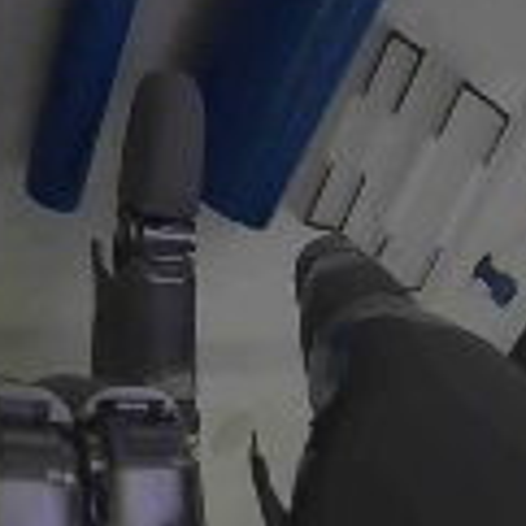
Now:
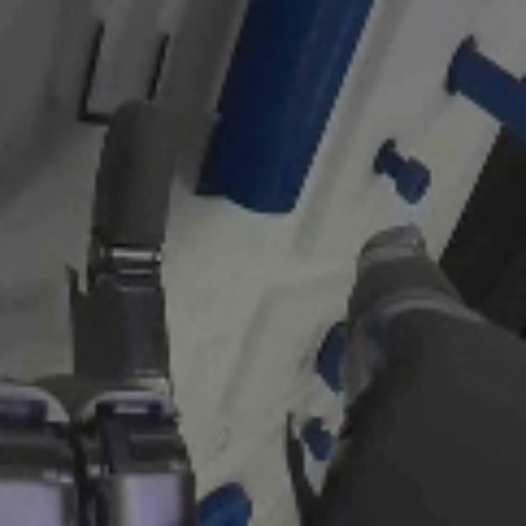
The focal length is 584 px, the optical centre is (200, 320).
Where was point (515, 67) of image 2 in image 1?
out of view
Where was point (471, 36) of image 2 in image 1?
out of view
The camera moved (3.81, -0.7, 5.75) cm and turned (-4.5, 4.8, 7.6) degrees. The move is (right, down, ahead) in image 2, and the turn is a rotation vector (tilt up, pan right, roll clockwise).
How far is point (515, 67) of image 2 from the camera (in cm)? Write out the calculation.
In image 1: out of view, so can't triangulate
Estimated depth ≈ 27.3 cm
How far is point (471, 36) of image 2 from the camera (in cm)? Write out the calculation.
In image 1: out of view, so can't triangulate
Estimated depth ≈ 21.9 cm
